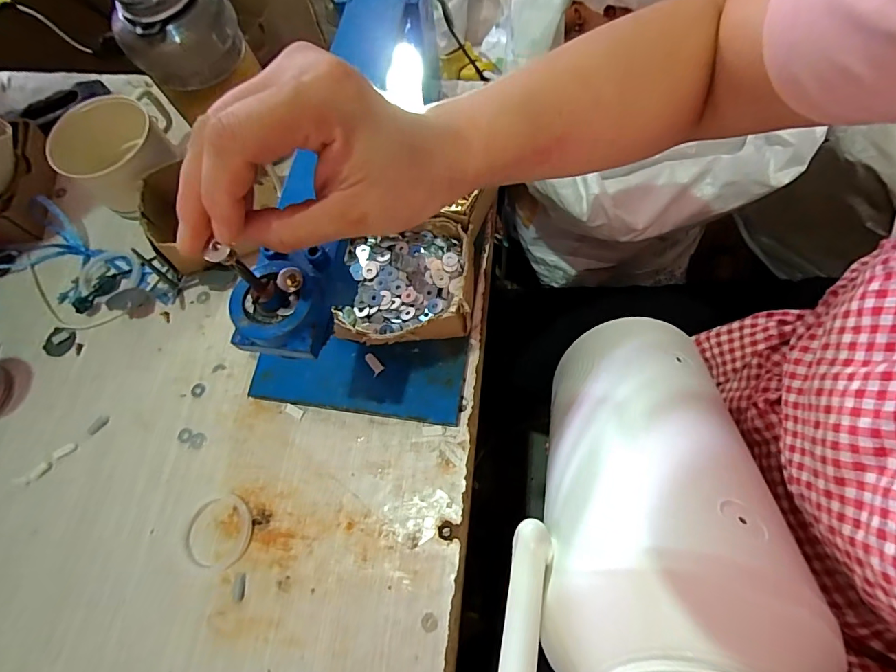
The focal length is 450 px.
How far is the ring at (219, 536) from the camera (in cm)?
38.4
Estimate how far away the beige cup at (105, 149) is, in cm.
50.0
